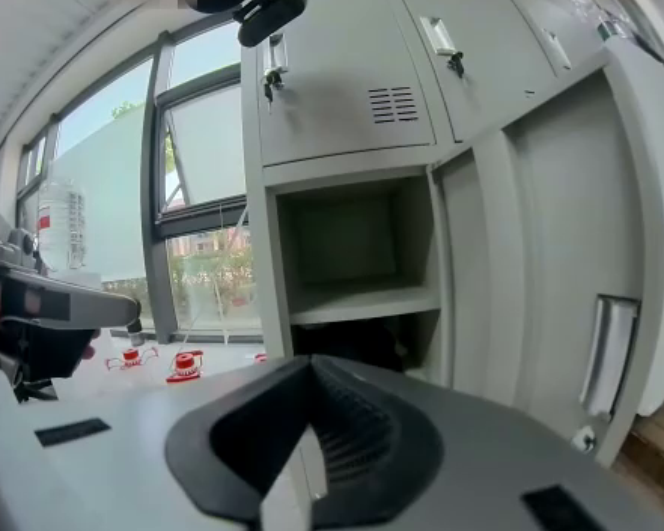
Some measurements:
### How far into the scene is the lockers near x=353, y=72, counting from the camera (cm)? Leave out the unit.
28.6

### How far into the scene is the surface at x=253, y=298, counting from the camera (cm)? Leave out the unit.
115.1

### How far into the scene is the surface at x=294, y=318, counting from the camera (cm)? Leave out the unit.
37.4

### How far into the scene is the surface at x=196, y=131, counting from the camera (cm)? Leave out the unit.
107.4

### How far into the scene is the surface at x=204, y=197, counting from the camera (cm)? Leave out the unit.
111.9

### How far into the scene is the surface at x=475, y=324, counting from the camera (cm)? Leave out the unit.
26.8

